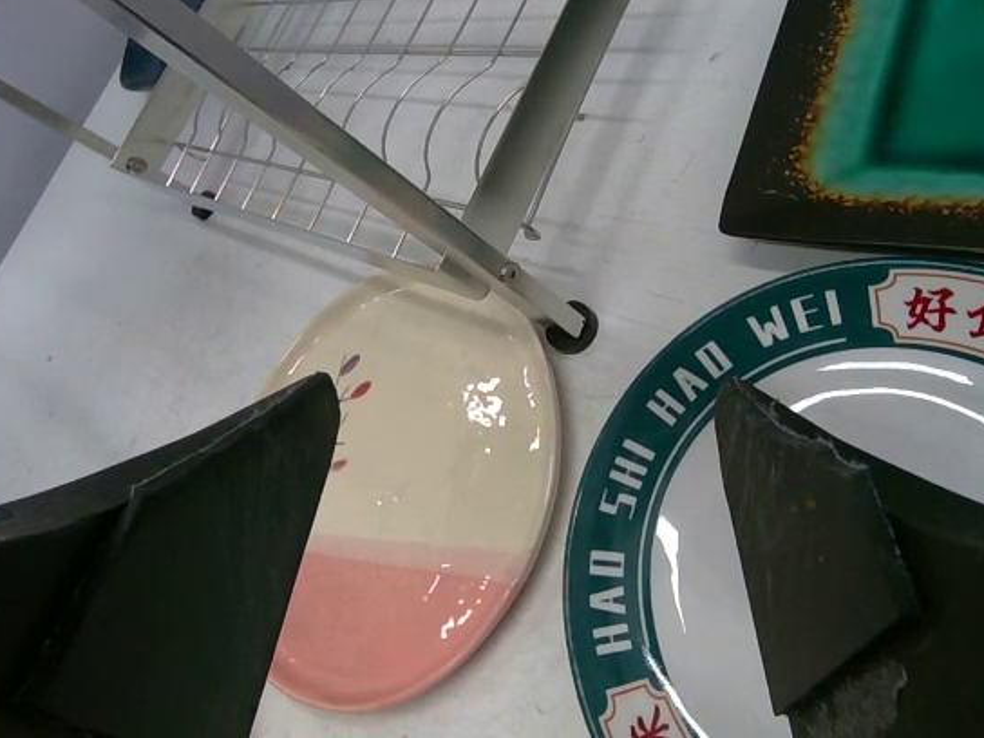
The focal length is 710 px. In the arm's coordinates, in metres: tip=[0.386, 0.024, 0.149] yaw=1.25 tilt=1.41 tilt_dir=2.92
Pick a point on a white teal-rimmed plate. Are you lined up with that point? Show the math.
White teal-rimmed plate: pixel (979, 377)
Going straight down, the gripper lands at: (728, 514)
Error right in the picture ~ 0.086 m
Error up in the picture ~ 0.032 m
Picture right, in the arm's axes = (cos(yaw), sin(yaw)) = (cos(1.25), sin(1.25)) = (0.315, 0.949)
Picture up, in the arm's axes = (-sin(yaw), cos(yaw)) = (-0.949, 0.315)
Move = error right * picture right + error up * picture up = 0.086 * (0.315, 0.949) + 0.032 * (-0.949, 0.315) = (-0.003, 0.092) m
Goal = tip + move = (0.386, 0.024) + (-0.003, 0.092) = (0.383, 0.116) m
Length of the move = sqrt((-0.003)**2 + 0.092**2) = 0.092 m
Lined up (within 0.02 m)? 0.092 >= 0.02, so no
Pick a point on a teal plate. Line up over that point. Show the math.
Teal plate: pixel (946, 91)
Going straight down, the gripper lands at: (728, 514)
Error right in the picture ~ 0.103 m
Error up in the picture ~ 0.138 m
Picture right, in the arm's axes = (cos(yaw), sin(yaw)) = (cos(1.25), sin(1.25)) = (0.315, 0.949)
Picture up, in the arm's axes = (-sin(yaw), cos(yaw)) = (-0.949, 0.315)
Move = error right * picture right + error up * picture up = 0.103 * (0.315, 0.949) + 0.138 * (-0.949, 0.315) = (-0.099, 0.141) m
Goal = tip + move = (0.386, 0.024) + (-0.099, 0.141) = (0.287, 0.165) m
Length of the move = sqrt((-0.099)**2 + 0.141**2) = 0.172 m
Lined up before the move (within 0.02 m)? 0.172 >= 0.02, so no
